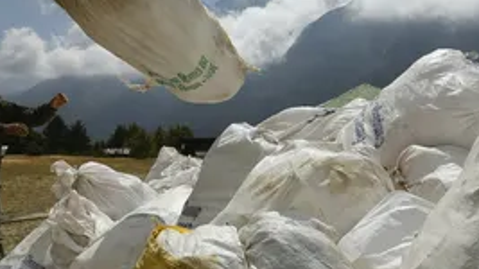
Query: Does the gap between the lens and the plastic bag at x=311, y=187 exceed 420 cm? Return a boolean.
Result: False
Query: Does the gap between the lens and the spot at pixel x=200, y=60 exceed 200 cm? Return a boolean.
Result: True
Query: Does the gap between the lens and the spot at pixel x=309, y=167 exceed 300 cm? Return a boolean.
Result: False
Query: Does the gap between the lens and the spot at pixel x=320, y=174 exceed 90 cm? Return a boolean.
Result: True
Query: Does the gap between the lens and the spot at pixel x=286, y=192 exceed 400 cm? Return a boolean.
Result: False
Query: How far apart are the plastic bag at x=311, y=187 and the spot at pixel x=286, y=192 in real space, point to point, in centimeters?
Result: 9 cm
